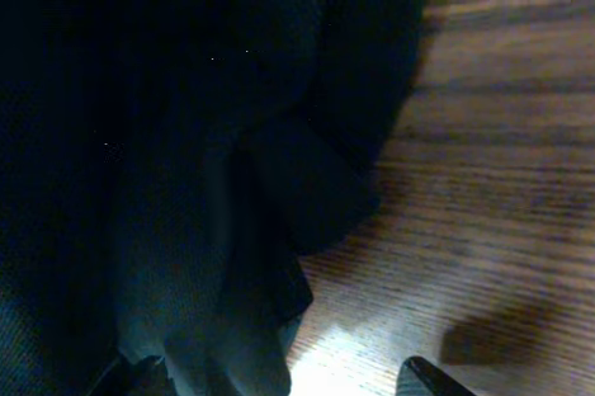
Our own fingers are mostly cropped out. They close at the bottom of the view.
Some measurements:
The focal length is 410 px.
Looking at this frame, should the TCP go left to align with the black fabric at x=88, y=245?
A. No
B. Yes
B. Yes
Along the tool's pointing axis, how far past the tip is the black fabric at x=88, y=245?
10 millimetres
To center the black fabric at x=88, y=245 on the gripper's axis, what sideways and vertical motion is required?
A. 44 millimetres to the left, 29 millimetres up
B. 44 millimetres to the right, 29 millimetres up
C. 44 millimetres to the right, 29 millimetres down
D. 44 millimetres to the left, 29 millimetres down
A. 44 millimetres to the left, 29 millimetres up
